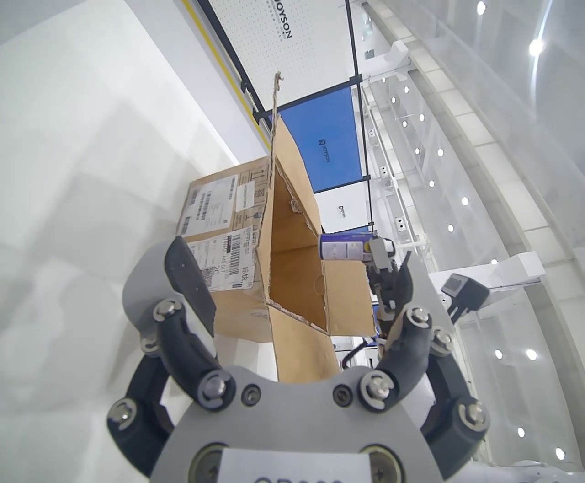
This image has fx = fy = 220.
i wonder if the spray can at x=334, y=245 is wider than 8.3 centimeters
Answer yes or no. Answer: No.
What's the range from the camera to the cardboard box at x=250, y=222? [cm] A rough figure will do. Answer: 29 centimeters.
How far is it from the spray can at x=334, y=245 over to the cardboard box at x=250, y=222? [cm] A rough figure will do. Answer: 14 centimeters.
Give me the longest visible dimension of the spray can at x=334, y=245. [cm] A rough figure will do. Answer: 8 centimeters.
